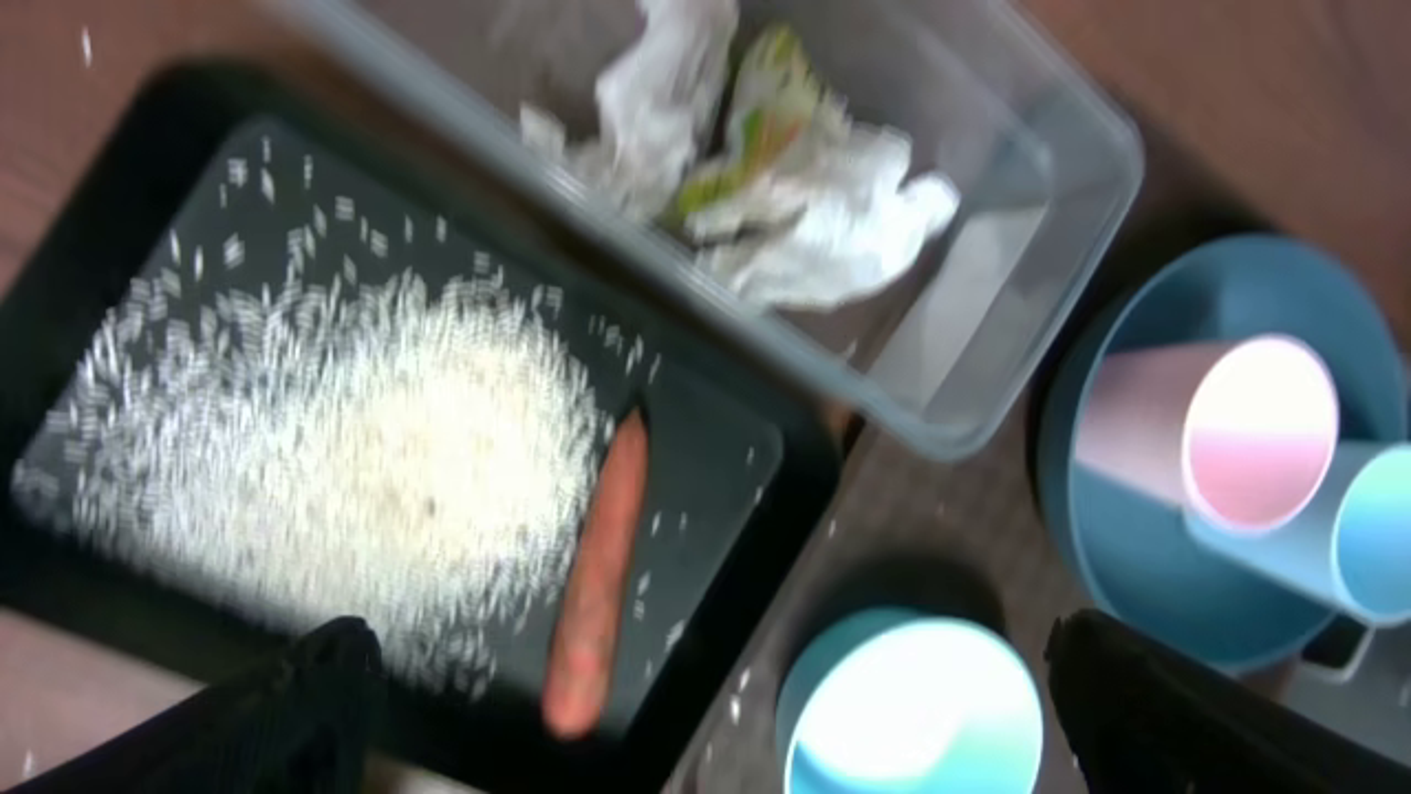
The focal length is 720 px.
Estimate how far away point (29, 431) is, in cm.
24.5
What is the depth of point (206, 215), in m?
0.256
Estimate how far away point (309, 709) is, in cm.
7.9
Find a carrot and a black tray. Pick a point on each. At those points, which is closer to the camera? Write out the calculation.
Carrot: pixel (585, 636), depth ~ 28.0 cm
Black tray: pixel (208, 111), depth ~ 24.2 cm
Depths: 24.2 < 28.0
Answer: black tray
